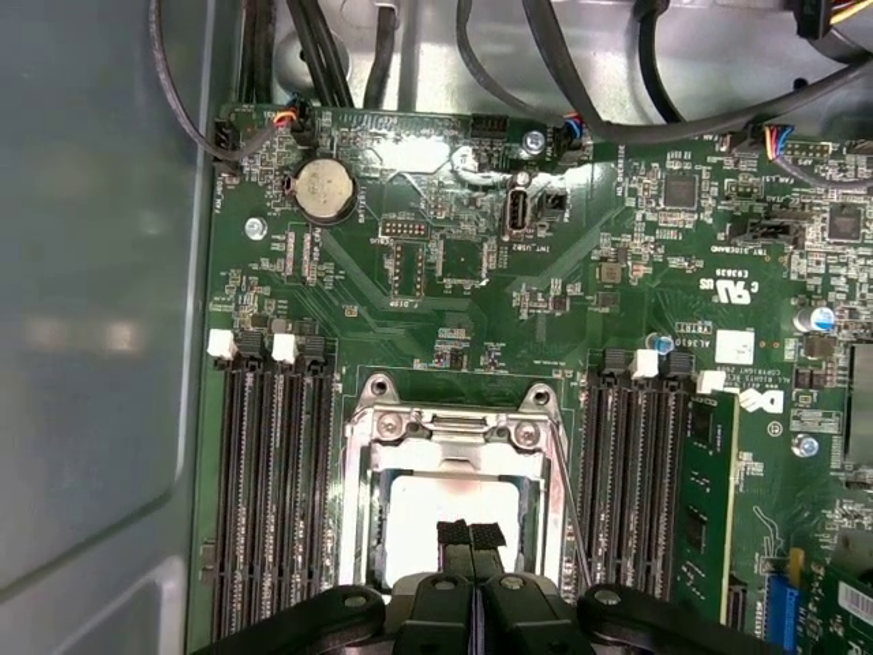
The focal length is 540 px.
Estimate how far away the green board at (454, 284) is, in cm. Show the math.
Actual span ≈ 23.4 cm
Edge pixels: (214, 199), (846, 424)
Span in pixels = sqrt((846 - 214)^2 + (424 - 199)^2) = 671 px
Depth = focal length * actual span / span in pixels = 540 * 23.4 / 671 = 18.8 cm
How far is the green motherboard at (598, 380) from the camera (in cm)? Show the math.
Actual span ≈ 22.6 cm
Edge pixels: (204, 379), (852, 381)
Span in pixels = sqrt((852 - 204)^2 + (381 - 379)^2) = 648 px
Depth = focal length * actual span / span in pixels = 540 * 22.6 / 648 = 18.8 cm
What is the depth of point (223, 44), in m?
0.191
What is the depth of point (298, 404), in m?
0.184
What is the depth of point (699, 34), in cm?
20.0
